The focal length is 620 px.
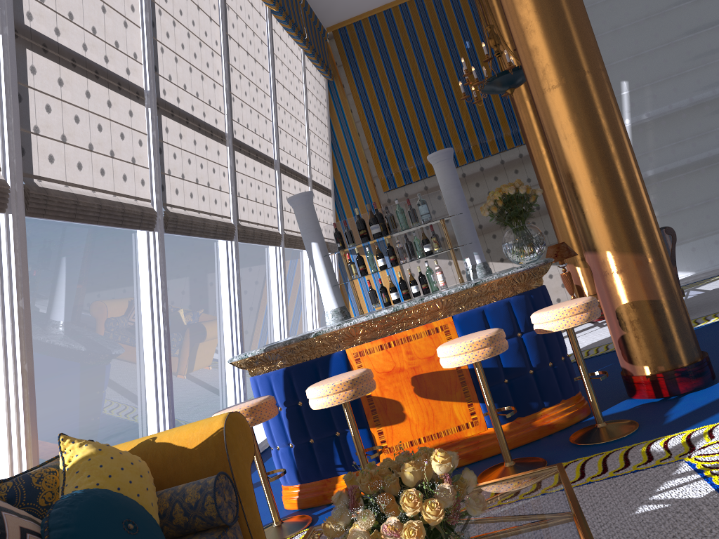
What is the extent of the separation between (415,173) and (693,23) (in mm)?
4823

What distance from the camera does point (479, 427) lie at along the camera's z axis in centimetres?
388

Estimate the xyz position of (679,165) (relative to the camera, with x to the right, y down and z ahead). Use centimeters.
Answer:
(474, -171, 964)

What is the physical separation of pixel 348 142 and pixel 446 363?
7843 millimetres

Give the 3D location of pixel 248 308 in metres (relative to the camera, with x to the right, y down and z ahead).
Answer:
(-5.69, 1.48, 28.44)

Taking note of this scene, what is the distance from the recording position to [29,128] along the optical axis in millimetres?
3497

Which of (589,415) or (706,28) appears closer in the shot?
(589,415)

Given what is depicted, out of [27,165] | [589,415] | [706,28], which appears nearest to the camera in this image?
[27,165]

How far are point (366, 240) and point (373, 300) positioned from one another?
1.64 ft

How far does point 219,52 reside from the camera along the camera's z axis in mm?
6214

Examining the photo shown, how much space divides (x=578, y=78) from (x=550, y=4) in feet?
1.69

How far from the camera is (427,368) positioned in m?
3.89

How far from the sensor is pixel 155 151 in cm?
481

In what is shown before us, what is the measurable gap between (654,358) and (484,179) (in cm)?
674

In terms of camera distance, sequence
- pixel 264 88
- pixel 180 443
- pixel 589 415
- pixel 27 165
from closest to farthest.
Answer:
pixel 180 443 < pixel 27 165 < pixel 589 415 < pixel 264 88

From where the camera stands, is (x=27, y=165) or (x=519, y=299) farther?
(x=519, y=299)

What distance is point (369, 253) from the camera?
5152mm

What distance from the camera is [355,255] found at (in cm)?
528

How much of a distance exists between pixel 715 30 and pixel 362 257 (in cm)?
779

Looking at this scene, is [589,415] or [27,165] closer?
[27,165]

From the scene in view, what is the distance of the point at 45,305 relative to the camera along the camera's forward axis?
2240cm

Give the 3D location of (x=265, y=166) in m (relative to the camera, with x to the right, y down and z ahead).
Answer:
(-1.27, -1.30, 7.38)

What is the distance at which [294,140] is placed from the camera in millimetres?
8635
